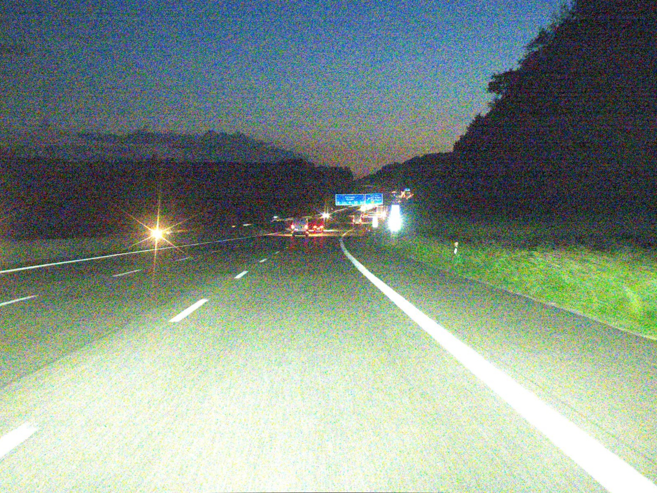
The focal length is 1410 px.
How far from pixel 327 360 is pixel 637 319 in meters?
7.29

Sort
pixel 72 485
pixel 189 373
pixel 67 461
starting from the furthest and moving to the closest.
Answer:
pixel 189 373 > pixel 67 461 > pixel 72 485

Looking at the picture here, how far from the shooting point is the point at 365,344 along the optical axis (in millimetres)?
18119

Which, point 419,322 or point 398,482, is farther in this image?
point 419,322

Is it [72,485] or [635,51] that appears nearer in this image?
[72,485]

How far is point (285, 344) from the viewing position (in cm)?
1790

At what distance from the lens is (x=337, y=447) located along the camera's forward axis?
384 inches

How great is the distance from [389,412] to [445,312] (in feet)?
42.8

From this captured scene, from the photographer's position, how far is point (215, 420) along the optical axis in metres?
11.1

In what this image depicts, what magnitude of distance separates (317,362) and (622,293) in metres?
9.85

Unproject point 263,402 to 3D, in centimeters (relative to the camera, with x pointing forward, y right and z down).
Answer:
(1214, -56, 134)

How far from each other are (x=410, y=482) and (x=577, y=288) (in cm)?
1999

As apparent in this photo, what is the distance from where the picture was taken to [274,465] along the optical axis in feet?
29.5

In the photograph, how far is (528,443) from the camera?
9976 mm

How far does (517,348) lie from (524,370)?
2.60 m

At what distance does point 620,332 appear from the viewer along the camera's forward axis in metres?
20.2

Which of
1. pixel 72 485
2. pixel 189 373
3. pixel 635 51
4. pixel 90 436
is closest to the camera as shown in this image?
pixel 72 485

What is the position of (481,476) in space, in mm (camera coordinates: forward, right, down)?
(8690, 945, 1410)

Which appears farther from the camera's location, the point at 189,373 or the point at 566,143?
the point at 566,143

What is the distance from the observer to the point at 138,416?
11.2 meters

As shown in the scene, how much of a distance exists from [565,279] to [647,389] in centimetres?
1629

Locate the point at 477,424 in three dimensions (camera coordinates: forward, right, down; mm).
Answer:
(10961, 1161, 1371)

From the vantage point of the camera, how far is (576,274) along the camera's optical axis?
28.2 meters
